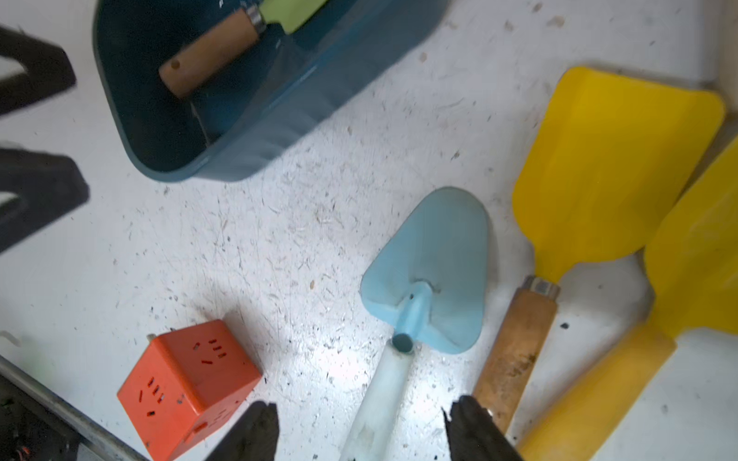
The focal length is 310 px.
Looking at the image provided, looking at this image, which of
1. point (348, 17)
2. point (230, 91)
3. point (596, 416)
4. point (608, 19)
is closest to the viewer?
point (596, 416)

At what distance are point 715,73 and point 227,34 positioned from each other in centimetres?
29.1

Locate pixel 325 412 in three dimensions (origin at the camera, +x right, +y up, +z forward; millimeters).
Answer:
(-31, -123, 220)

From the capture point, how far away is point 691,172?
15.5cm

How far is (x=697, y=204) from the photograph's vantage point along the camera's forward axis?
0.495 feet

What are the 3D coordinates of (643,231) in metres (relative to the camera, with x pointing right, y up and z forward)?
(0.136, -0.001, 0.160)

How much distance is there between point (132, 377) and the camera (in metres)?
0.202

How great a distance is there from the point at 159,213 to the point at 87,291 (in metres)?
0.128

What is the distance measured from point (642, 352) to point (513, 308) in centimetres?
5.9

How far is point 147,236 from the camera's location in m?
0.287

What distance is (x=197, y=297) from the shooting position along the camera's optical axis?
0.863ft

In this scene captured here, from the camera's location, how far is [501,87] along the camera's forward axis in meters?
0.196

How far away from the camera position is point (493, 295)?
190mm

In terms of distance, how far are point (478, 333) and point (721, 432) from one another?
116 millimetres

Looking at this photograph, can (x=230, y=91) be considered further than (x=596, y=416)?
Yes

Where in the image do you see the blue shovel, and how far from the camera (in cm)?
(426, 264), 18.9 cm

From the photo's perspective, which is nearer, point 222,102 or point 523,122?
point 523,122

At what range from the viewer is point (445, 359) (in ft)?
0.644

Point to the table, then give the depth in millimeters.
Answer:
(312, 201), 232 millimeters
